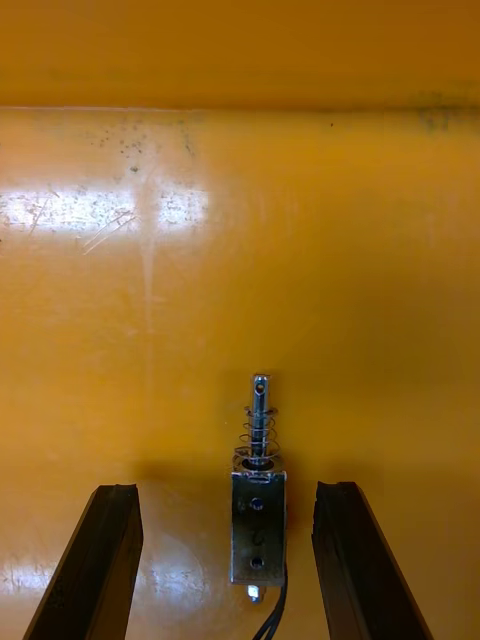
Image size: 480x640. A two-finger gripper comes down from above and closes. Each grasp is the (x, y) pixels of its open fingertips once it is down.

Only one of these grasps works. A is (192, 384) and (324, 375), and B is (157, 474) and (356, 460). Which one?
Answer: B

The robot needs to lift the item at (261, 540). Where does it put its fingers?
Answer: [[193, 466], [321, 468]]

